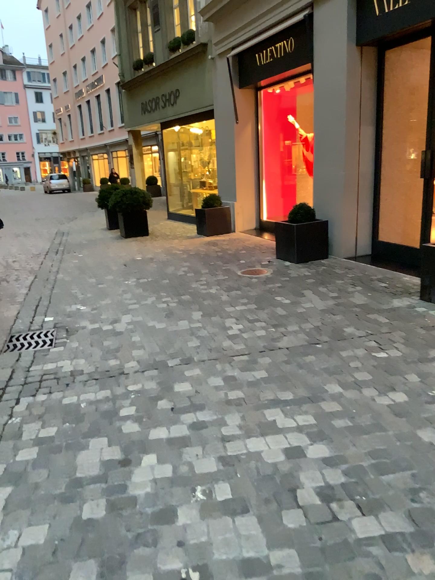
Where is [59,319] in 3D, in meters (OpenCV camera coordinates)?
(-1.45, 0.33, 4.42)

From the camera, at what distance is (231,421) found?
97.4 inches

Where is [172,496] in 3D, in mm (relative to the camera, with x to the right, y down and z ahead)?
(-178, 852, 1926)

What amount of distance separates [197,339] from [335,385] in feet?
3.99

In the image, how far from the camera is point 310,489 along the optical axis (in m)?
1.92

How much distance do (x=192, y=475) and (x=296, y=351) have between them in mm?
1497

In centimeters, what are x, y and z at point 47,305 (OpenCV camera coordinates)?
(-172, 23, 488)

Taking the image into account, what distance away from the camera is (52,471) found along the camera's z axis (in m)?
2.14

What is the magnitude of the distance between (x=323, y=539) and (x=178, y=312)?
285cm

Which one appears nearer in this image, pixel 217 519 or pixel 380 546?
pixel 380 546

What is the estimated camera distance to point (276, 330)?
3762 mm

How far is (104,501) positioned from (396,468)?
121 cm

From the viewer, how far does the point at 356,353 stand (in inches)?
128

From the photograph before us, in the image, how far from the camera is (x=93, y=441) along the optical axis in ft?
7.76

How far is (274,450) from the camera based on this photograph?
7.20 ft

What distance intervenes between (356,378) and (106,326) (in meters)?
2.18

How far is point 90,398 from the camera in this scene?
112 inches

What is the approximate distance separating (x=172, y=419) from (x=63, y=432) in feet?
1.83

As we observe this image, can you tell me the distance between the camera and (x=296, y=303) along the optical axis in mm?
4398
